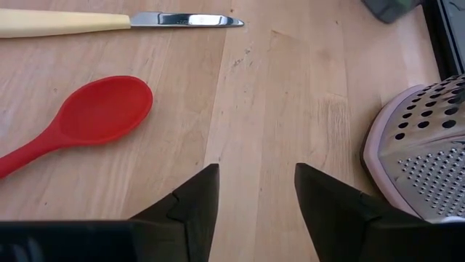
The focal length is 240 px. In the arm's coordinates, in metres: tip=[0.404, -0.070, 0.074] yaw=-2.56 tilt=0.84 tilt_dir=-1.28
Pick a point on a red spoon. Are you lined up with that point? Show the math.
Red spoon: pixel (80, 119)
Spot straight below the gripper: (219, 197)
Gap right in the image ≈ -0.097 m
Gap up in the image ≈ 0.042 m
Image right, in the arm's axes = (cos(yaw), sin(yaw)) = (cos(-2.56), sin(-2.56)) = (-0.836, -0.549)
Image up, in the arm's axes = (-sin(yaw), cos(yaw)) = (0.549, -0.836)
Move = gap right * image right + gap up * image up = -0.097 * (-0.836, -0.549) + 0.042 * (0.549, -0.836) = (0.104, 0.018) m
Target = tip + move = (0.404, -0.070) + (0.104, 0.018) = (0.508, -0.052) m
Length of the move = sqrt(0.104^2 + 0.018^2) = 0.106 m
Lined up (within 0.02 m)? 0.106 >= 0.02, so no
